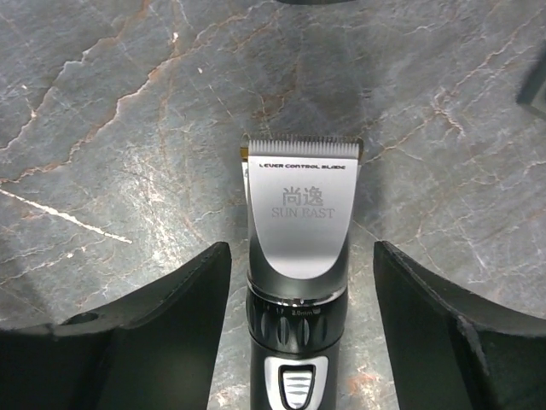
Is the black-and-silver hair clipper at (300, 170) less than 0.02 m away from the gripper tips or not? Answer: No.
